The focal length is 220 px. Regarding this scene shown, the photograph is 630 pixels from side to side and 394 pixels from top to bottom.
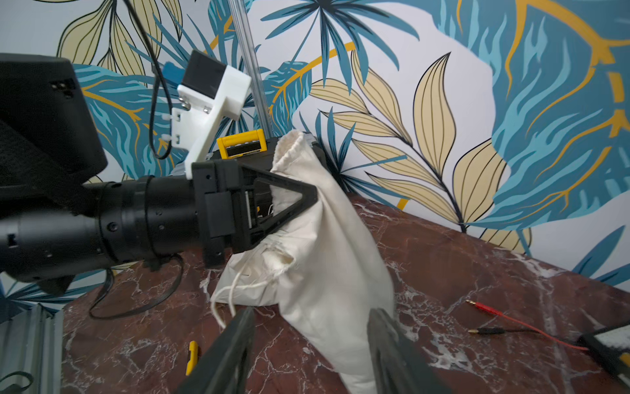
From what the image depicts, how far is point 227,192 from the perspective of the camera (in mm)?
152

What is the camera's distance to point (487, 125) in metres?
0.405

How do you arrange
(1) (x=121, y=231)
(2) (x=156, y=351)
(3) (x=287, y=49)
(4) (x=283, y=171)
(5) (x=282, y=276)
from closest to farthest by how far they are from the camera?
(1) (x=121, y=231) → (5) (x=282, y=276) → (4) (x=283, y=171) → (2) (x=156, y=351) → (3) (x=287, y=49)

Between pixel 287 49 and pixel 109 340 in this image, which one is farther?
pixel 287 49

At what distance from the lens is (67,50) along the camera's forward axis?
1.523 feet

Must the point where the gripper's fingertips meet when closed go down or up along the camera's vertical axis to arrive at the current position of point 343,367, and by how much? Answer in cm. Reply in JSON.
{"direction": "down", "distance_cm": 11.3}

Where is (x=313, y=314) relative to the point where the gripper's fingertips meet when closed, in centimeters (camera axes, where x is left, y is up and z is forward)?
(-0.3, -5.2, 10.6)

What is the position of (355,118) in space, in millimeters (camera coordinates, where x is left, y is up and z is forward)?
(-121, 186, 587)

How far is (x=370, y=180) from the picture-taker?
637mm

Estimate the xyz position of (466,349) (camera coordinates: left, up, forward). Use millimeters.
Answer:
(-232, -216, 327)

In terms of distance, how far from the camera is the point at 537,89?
344 mm

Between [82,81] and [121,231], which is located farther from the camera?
[82,81]

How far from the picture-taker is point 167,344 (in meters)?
0.404

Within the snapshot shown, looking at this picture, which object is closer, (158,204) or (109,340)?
(158,204)

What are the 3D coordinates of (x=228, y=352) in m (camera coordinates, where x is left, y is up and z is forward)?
(0.026, -0.047, 0.070)

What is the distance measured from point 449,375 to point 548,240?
0.317m

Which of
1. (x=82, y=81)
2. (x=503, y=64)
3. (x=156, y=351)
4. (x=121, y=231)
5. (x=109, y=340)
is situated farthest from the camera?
(x=82, y=81)

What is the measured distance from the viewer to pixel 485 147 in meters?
0.421

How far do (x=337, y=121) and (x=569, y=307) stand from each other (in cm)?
56.5

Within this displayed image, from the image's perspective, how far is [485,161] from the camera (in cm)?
43.0

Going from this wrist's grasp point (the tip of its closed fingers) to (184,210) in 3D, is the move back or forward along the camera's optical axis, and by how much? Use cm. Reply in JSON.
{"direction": "forward", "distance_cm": 6.1}

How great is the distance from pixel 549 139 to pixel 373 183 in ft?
1.148

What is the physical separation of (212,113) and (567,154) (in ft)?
1.706

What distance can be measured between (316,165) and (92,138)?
0.166 metres

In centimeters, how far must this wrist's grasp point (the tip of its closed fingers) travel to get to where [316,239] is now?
9.9

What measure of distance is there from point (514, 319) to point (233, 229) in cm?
44.6

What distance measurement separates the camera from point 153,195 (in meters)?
0.154
